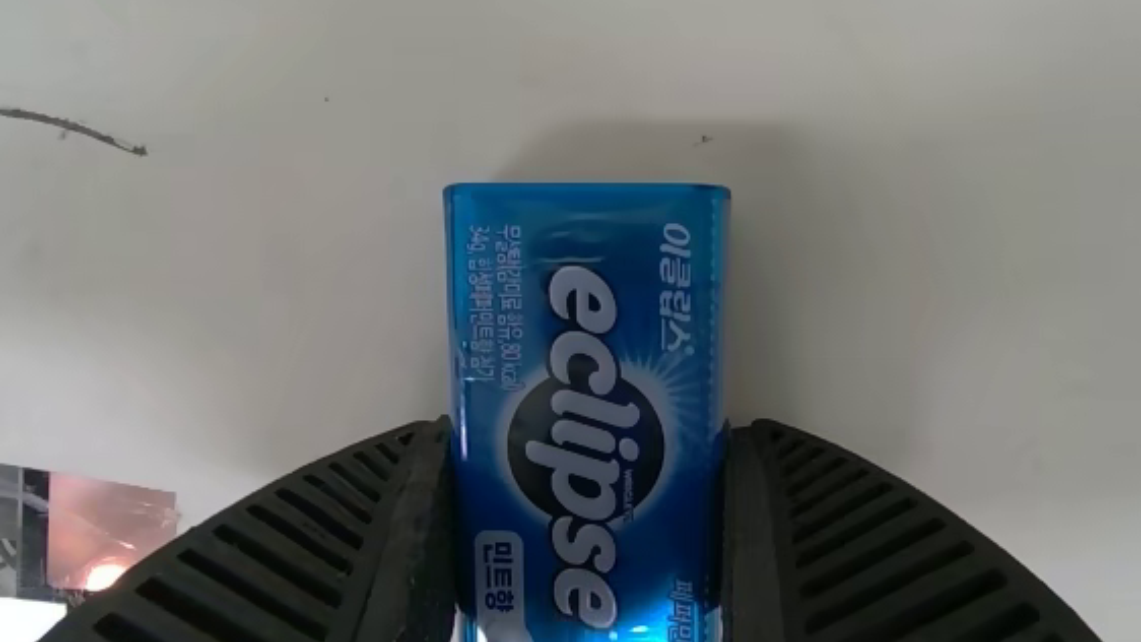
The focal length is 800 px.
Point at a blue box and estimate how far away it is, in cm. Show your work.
Pixel: (583, 297)
Edge pixels: (453, 455), (721, 455)
Size in pixels = 721 - 453 = 268 px
Physical size: about 3.5 cm
Distance = focal length * physical size / size in pixels = 800 * 3.5 / 268 = 10.4 cm
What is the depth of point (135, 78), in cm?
12.3
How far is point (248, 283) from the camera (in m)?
0.128
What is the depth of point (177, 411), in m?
0.131
